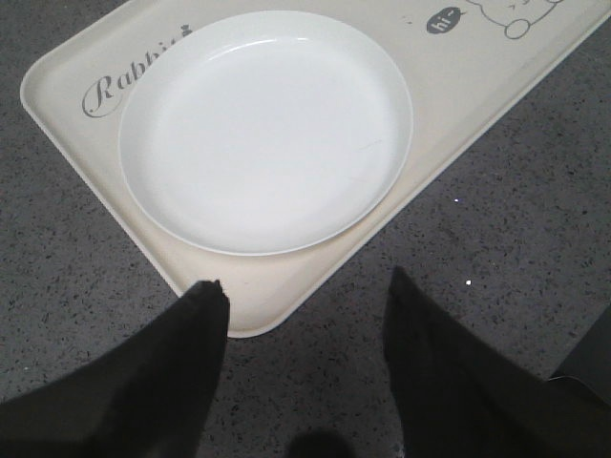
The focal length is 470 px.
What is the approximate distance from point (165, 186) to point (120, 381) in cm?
23.5

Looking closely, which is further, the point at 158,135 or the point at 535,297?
the point at 158,135

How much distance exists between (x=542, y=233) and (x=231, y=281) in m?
0.179

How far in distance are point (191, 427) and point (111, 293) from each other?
0.196m

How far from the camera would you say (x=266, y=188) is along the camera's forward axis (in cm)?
29.1

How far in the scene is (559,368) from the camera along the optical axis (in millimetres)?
236

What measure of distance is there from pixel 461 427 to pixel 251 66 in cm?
29.8

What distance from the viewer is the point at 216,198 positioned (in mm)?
290

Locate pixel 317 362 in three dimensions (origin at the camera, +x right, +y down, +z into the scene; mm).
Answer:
(6, 81, 246)

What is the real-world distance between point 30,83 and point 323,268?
25.3 centimetres

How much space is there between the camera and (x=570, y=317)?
0.246 m

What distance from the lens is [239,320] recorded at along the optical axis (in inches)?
10.08

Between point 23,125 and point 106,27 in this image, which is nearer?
point 23,125

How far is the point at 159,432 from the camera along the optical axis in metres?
0.082

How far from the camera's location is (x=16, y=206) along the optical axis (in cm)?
30.6

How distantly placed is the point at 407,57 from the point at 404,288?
0.844 ft

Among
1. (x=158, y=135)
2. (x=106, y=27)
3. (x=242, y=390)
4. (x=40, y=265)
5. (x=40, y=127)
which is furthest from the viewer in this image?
(x=106, y=27)

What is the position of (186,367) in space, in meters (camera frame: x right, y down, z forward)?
(-0.024, 0.032, 0.094)

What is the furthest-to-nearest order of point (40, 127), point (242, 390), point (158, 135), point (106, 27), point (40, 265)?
point (106, 27) > point (40, 127) > point (158, 135) > point (40, 265) > point (242, 390)

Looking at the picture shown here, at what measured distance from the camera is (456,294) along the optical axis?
10.08 inches

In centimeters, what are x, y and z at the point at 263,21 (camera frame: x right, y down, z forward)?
(-3.0, -13.3, 33.6)

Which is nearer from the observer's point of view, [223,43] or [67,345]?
[67,345]

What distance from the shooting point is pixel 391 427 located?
0.229 metres
